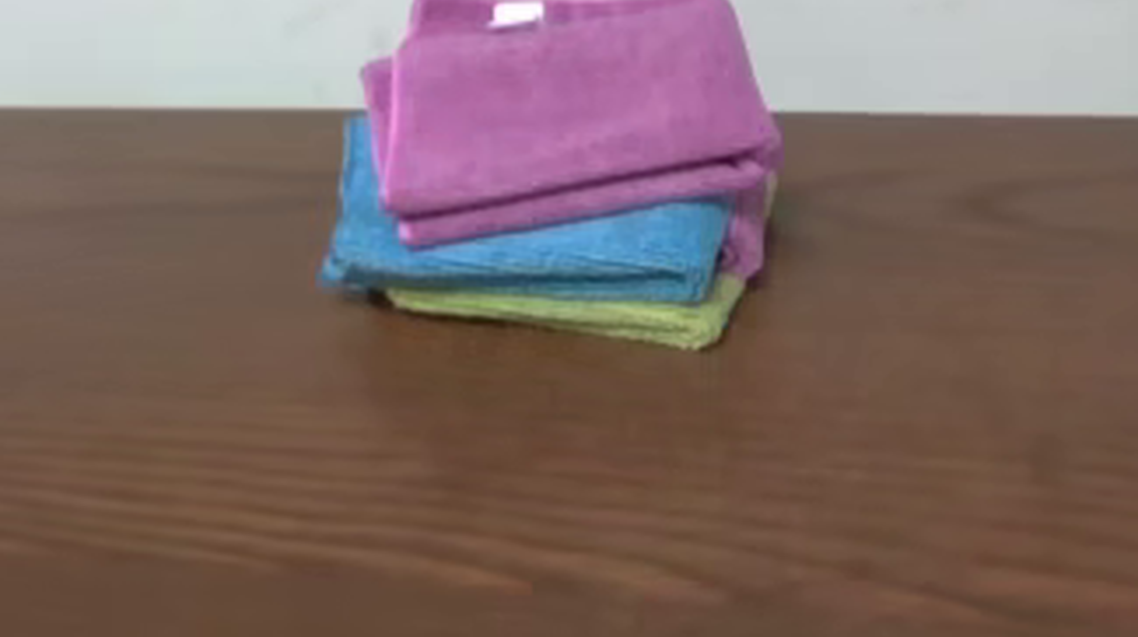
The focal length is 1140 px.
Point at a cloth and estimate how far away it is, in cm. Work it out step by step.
Pixel: (579, 117)
Opposite edges: (370, 96), (775, 134)
Span in pixels = √((775 - 370)² + (134 - 96)²) = 407 px
True span ≈ 15.1 cm
Depth = focal length × true span / span in pixels = 1140 × 15.1 / 407 = 42.3 cm
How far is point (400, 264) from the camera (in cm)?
42.7
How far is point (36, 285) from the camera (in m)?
0.51
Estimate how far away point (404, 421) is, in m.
0.41
